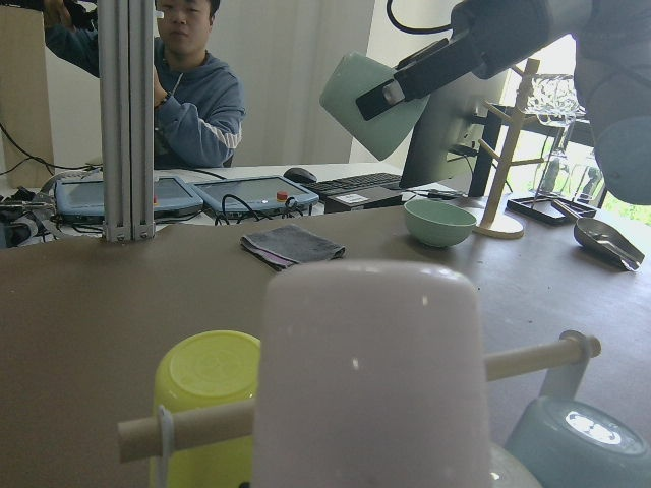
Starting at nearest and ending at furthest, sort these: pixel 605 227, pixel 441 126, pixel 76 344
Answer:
1. pixel 76 344
2. pixel 605 227
3. pixel 441 126

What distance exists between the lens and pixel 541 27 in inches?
14.15

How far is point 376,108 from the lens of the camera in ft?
1.301

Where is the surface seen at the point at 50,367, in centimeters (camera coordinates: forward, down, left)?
(43.4, 11.1, 25.3)

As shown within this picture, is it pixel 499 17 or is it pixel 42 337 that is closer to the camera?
pixel 499 17

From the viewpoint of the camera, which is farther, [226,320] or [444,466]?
[226,320]

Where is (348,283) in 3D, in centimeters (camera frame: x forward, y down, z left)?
(10.5, 0.8, -0.5)

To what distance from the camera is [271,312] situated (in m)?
0.113

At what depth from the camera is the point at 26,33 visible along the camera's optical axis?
1009 millimetres

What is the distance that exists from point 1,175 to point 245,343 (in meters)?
1.147

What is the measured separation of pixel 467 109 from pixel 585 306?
0.629 meters

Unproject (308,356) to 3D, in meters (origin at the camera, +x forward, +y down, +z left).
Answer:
(0.102, 0.024, 0.004)

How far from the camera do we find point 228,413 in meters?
0.182

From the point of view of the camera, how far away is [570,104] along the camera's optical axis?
0.838 m

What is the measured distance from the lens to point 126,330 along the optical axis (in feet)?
1.638

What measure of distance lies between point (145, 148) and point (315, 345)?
62.7 centimetres

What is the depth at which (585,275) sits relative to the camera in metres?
0.828

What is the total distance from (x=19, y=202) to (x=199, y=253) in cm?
44.6

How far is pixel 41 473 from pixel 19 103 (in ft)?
3.241

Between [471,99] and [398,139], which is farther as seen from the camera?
[471,99]

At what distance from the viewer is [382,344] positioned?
0.323 ft

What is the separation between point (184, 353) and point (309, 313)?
5.85 inches

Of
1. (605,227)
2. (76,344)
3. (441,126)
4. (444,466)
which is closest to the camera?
(444,466)
